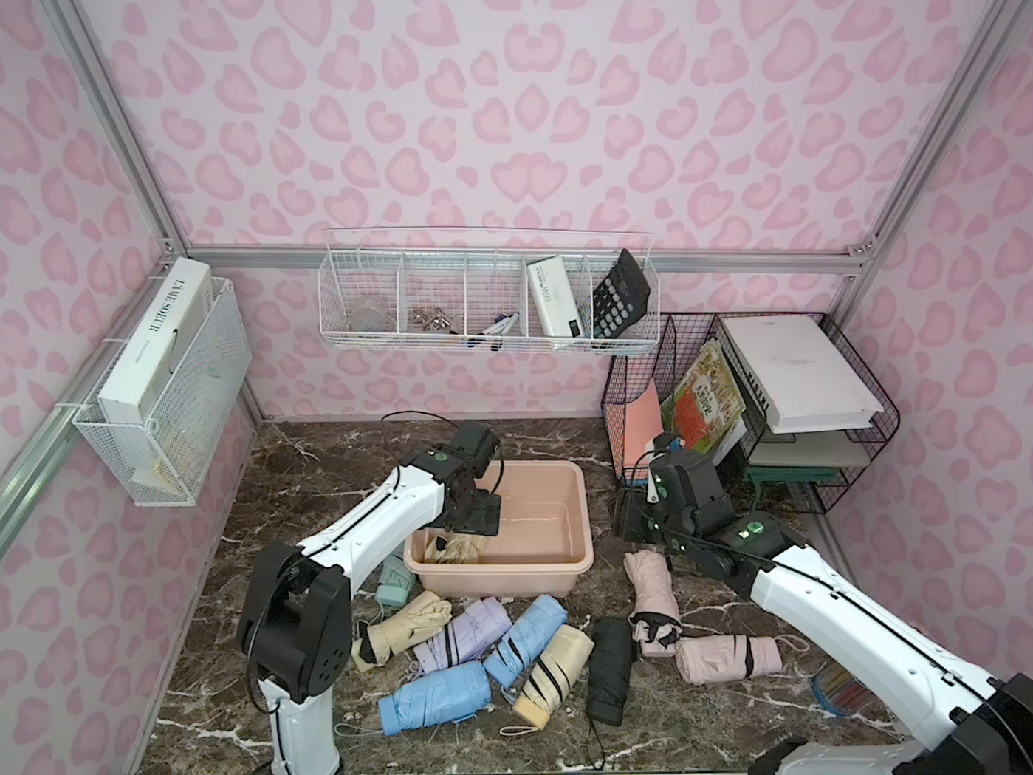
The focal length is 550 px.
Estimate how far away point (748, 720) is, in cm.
82.8
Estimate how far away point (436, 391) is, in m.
1.221
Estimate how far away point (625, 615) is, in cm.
92.7
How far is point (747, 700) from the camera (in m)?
0.846
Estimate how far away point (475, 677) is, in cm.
82.5
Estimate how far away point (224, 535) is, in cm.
104.2
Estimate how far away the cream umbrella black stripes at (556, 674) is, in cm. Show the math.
Edges: (528, 722), (583, 627)
Real span ≈ 16.2 cm
Apparent span = √((583 - 528)² + (722 - 627)²) = 110 px
Distance = focal length · real span / apparent span = 550 · 16.2 / 110 = 81.0 cm
